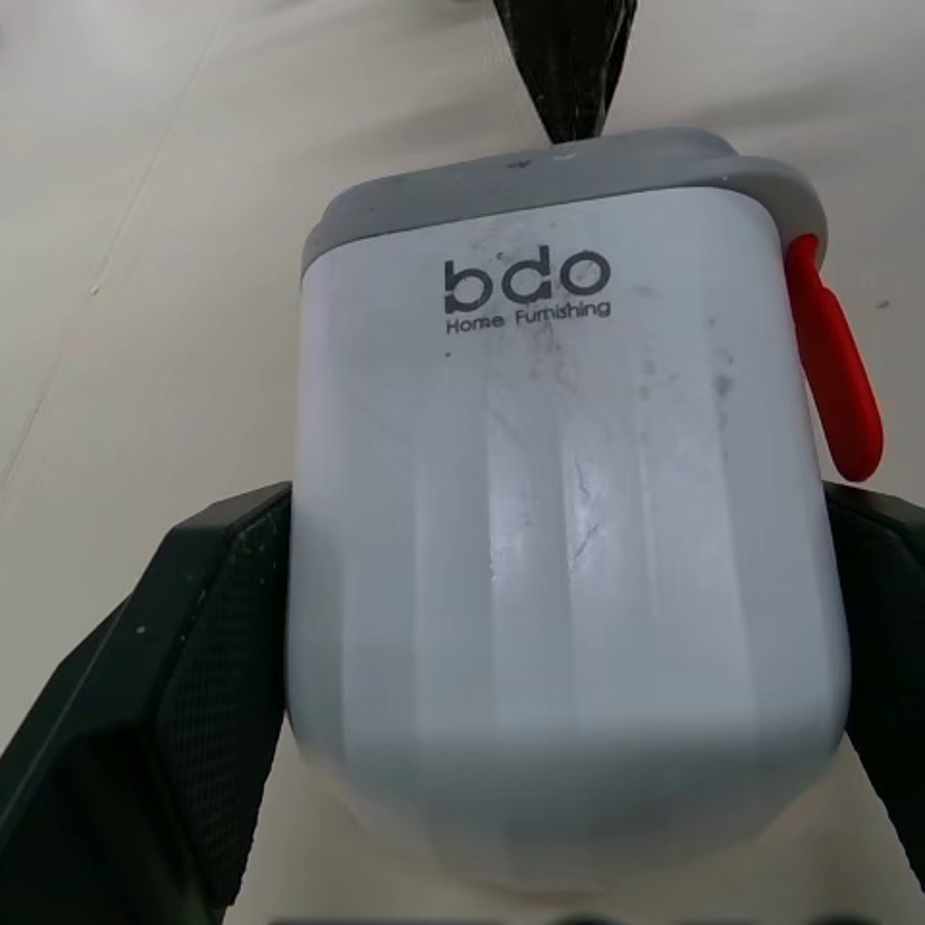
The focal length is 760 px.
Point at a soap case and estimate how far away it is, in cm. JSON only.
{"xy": [567, 521], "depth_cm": 7.6}
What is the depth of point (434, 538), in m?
0.078
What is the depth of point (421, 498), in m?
0.080
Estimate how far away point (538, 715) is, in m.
0.070
